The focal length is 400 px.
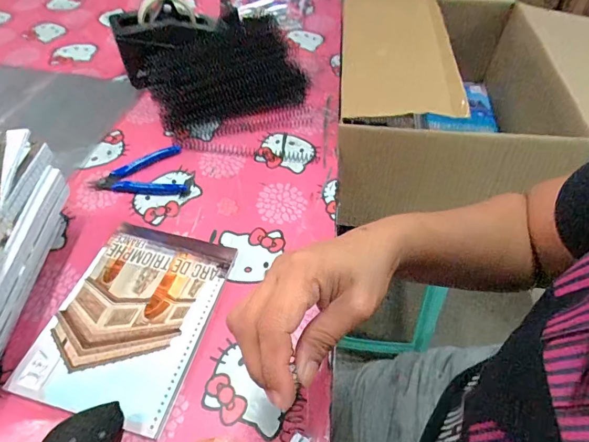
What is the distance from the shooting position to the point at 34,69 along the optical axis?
69.5cm

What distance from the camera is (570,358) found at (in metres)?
0.210

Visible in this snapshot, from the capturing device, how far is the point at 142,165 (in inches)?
20.99

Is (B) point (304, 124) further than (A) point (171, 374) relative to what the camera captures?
Yes

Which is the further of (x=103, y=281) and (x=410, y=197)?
(x=410, y=197)

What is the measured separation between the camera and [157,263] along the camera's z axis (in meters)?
0.439

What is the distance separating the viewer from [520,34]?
0.839 metres

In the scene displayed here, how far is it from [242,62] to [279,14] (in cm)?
23.6

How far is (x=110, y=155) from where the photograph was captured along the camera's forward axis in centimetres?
55.8

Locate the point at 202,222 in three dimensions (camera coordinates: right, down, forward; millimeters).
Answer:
(-111, 2, 481)

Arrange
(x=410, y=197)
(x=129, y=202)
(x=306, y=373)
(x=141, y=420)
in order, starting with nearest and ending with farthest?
(x=306, y=373) < (x=141, y=420) < (x=129, y=202) < (x=410, y=197)

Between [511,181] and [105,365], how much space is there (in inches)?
21.48

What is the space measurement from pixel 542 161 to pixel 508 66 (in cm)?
50.7

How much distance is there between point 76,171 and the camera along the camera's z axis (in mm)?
537

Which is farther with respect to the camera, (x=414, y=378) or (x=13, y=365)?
(x=414, y=378)

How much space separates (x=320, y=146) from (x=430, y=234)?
31.3cm

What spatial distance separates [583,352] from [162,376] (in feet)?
1.042

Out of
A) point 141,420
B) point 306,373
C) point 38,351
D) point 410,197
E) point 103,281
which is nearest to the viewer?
point 306,373

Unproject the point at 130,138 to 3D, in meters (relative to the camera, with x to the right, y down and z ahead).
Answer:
(-0.240, -0.121, 0.586)

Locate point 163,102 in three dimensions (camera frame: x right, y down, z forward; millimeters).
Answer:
(-202, -183, 614)

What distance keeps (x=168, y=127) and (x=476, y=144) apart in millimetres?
437

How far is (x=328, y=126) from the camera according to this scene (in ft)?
1.981

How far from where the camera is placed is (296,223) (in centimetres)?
48.5
